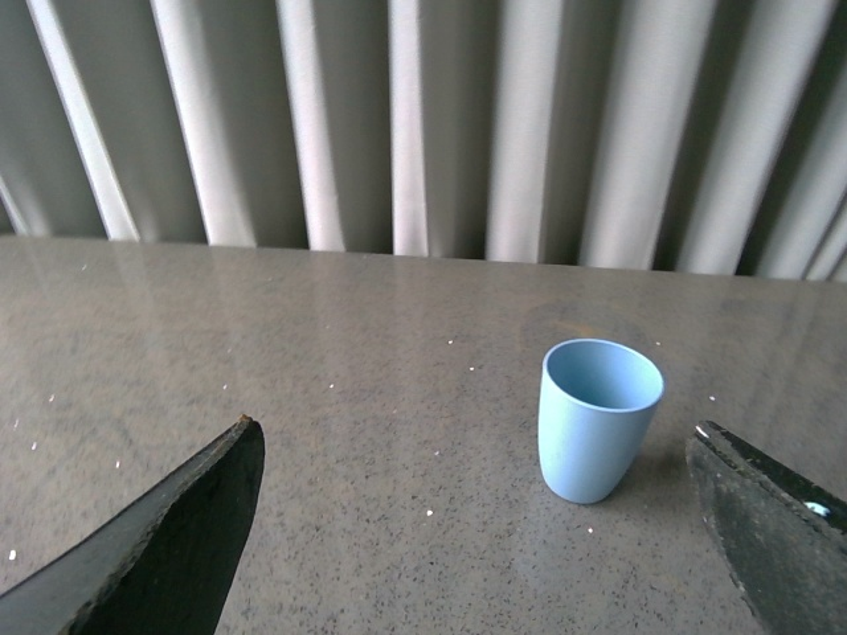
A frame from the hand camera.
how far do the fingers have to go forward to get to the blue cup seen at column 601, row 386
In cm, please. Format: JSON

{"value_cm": 23.8}

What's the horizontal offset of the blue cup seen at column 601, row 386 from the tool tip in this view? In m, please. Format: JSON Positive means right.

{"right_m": 0.124}

